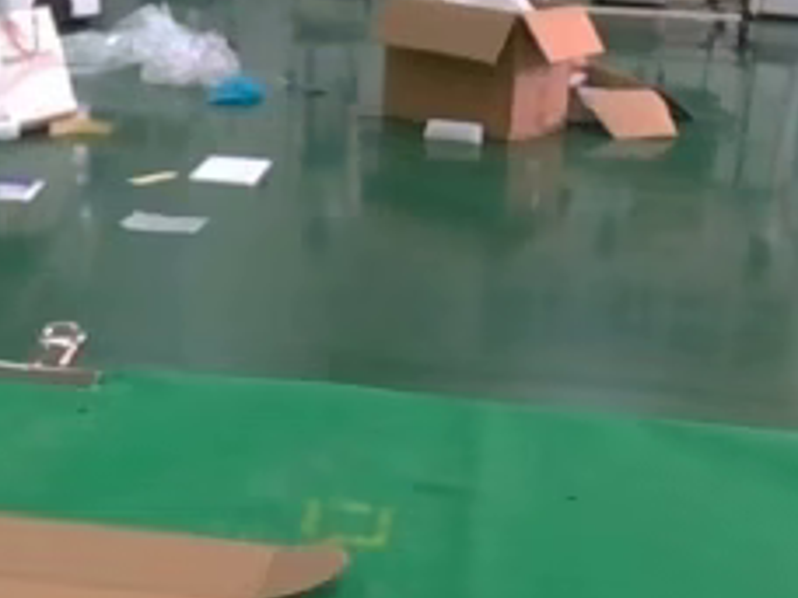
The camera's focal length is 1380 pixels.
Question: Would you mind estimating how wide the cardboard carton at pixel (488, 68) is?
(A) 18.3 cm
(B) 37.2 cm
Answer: B

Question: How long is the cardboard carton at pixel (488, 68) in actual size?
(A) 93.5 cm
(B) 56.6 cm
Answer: B

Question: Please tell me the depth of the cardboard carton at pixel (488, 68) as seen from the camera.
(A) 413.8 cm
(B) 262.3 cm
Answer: A

